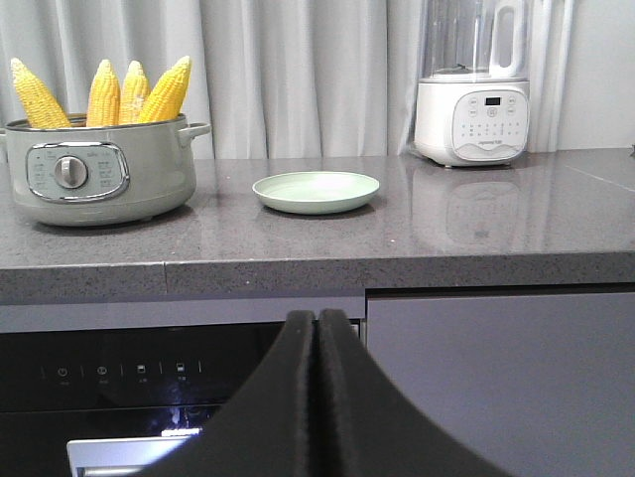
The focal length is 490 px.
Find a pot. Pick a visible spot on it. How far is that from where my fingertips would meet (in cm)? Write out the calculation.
Where the fingertips would meet: at (317, 346), depth ≈ 12.0 cm
Pot: at (77, 174), depth ≈ 59.8 cm
Ahead = object depth − fingertip depth = 59.8 − 12.0 = 47.8 cm
Right of the fingertips ≈ -28.9 cm
Down from the fingertips ≈ -9.0 cm
Straight-line distance = √(ahead² + right² + down²) = √(47.8² + (-28.9)² + (-9.0)²) = 56.6 cm
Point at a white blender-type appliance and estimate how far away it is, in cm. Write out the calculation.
Location: (472, 94)
Edges: (418, 82), (527, 83)
Span in pixels = √((527 − 418)² + (83 − 82)²) = 109 px
Actual span ≈ 20.7 cm
Depth = focal length × actual span / span in pixels = 490 × 20.7 / 109 = 93.1 cm
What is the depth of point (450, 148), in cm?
95.3
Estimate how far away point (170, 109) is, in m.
0.695
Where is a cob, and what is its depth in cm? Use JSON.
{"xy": [45, 113], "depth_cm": 69.7}
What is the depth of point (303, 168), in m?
1.038
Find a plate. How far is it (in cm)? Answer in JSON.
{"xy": [320, 191], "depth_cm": 80.1}
